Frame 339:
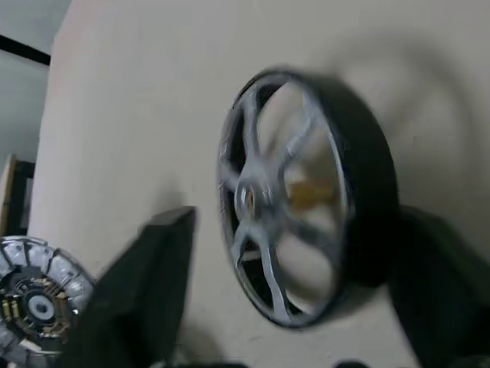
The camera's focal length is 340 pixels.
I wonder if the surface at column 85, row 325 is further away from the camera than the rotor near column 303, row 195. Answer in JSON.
{"answer": false}
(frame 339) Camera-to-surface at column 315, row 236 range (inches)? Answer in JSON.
{"answer_in": 3.6}
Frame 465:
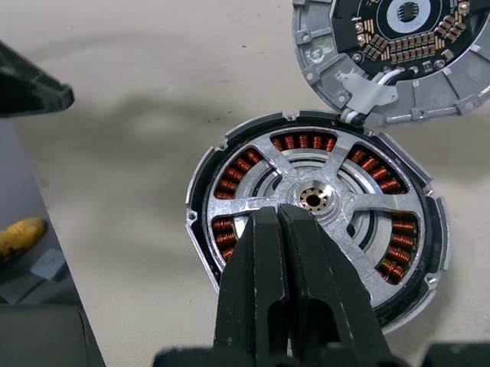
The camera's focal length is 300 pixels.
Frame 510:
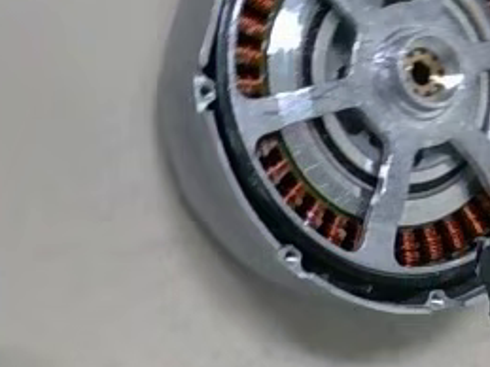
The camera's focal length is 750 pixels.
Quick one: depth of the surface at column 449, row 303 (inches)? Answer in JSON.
{"answer_in": 6.2}
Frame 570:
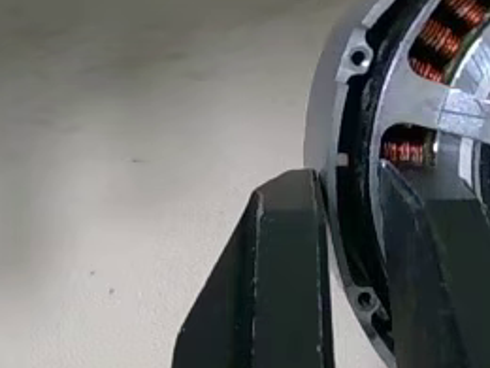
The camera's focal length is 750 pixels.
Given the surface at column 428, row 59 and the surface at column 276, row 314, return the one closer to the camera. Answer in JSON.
{"answer": "surface at column 276, row 314"}
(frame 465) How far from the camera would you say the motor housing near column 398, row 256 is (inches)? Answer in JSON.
{"answer_in": 4.3}
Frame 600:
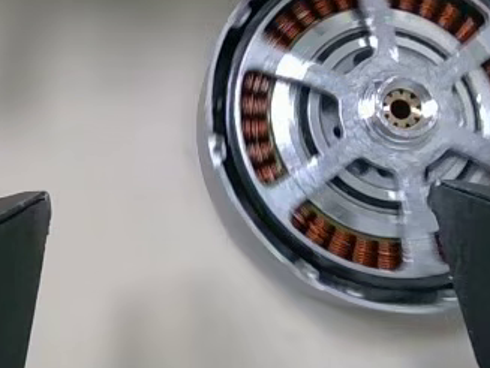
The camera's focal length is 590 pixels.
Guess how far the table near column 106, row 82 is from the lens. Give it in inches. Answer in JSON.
{"answer_in": 6.5}
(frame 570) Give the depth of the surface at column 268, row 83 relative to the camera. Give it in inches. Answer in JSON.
{"answer_in": 6.3}
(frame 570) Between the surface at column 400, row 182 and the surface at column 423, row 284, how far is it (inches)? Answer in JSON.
{"answer_in": 0.5}
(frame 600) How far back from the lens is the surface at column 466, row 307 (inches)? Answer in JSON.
{"answer_in": 3.9}
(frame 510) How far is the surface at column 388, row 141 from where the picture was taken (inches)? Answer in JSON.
{"answer_in": 6.1}
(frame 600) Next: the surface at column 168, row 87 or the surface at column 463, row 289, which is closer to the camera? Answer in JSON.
{"answer": "surface at column 463, row 289"}
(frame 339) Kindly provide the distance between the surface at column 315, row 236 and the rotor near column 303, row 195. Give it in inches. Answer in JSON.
{"answer_in": 0.8}
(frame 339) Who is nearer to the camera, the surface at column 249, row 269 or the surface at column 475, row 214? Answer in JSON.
{"answer": "surface at column 475, row 214"}
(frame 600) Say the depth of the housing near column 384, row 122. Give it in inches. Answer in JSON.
{"answer_in": 6.2}
